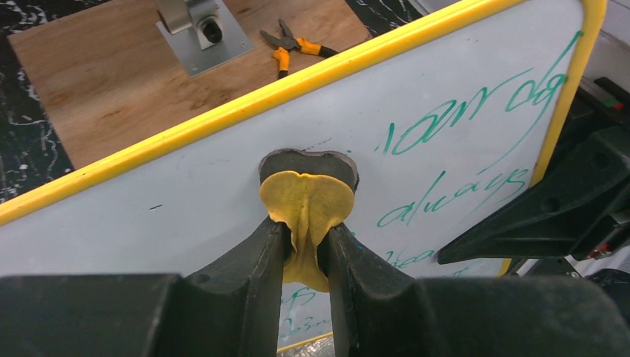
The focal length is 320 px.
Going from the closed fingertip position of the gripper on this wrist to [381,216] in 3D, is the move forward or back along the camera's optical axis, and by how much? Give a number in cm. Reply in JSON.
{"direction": "forward", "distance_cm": 1.9}

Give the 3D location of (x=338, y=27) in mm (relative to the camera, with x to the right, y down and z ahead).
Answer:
(44, -231, 482)

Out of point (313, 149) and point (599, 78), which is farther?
point (599, 78)

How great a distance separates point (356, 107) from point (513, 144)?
8.4cm

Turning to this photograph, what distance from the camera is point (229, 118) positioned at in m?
0.108

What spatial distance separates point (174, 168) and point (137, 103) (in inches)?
13.66

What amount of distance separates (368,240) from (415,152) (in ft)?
0.219

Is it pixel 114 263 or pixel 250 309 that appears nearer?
pixel 250 309

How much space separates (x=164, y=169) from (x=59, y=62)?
0.422 meters

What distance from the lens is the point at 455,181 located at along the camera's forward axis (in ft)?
0.520

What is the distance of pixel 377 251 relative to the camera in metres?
0.196

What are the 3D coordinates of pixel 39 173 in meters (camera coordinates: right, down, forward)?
(-0.321, -0.010, 0.377)

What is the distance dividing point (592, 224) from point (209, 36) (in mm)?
418

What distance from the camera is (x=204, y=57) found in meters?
0.433

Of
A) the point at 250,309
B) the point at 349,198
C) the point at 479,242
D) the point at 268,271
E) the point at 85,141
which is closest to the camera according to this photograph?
the point at 250,309

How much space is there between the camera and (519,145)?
0.486 ft

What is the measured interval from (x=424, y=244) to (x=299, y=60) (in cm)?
33.8

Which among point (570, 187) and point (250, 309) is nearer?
point (250, 309)

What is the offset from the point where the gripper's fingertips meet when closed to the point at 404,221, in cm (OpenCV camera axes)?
(5.5, 0.4, 2.8)

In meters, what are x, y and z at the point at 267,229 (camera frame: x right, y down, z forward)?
(-0.015, 0.018, 0.120)

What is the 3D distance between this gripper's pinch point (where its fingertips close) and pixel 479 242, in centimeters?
12.6

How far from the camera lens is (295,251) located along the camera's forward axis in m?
0.129

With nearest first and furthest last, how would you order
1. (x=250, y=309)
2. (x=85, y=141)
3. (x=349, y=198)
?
(x=250, y=309), (x=349, y=198), (x=85, y=141)

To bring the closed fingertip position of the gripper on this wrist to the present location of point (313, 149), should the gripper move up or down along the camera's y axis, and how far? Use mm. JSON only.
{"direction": "up", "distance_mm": 30}

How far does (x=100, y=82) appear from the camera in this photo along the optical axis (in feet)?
1.336

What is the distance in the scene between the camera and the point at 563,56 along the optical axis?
0.113 metres

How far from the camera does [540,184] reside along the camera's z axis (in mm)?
173
